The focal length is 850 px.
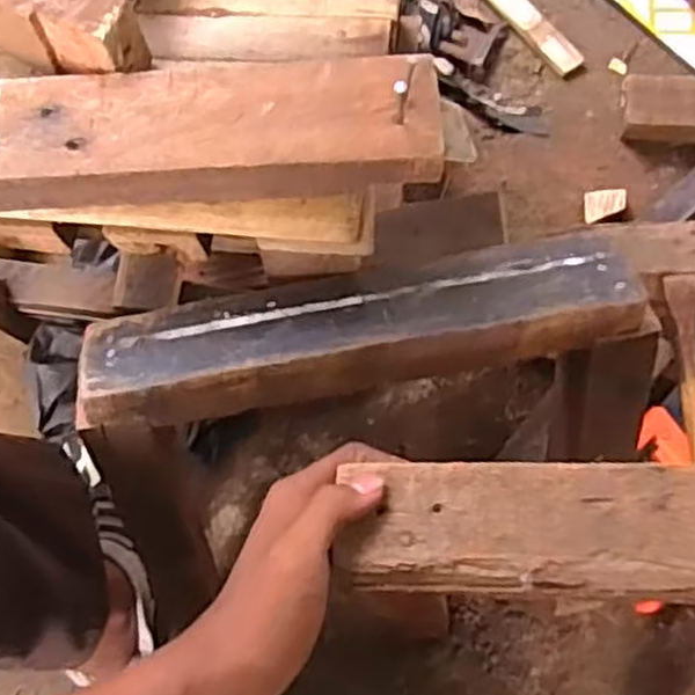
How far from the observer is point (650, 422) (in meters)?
0.788

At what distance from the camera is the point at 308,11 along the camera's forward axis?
463 millimetres

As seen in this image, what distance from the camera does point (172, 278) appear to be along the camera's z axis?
0.729 meters

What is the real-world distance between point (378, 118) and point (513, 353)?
0.150 m

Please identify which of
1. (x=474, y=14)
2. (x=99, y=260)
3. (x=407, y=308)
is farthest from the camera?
(x=474, y=14)

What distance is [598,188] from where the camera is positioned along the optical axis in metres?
0.882

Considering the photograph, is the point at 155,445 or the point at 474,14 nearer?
the point at 155,445

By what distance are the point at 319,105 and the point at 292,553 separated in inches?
8.18

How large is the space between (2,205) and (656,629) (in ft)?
2.135

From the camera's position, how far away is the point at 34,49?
0.421 meters

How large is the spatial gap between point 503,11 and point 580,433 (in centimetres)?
58.6

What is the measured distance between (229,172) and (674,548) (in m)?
0.264

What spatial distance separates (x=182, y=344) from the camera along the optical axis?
45.4 cm

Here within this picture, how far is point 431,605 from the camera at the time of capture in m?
0.777

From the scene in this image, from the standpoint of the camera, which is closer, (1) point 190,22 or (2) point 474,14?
(1) point 190,22

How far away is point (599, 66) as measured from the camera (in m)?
0.919

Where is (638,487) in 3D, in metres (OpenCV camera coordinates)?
(0.132, 0.061, 0.413)

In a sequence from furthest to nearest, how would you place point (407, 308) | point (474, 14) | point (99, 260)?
point (474, 14) → point (99, 260) → point (407, 308)

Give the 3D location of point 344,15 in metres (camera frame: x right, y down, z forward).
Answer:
(-0.002, -0.189, 0.460)

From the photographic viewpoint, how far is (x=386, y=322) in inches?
17.90

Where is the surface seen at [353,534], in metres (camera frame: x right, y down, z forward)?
(0.001, 0.085, 0.414)

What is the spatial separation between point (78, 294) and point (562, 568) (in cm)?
48.7
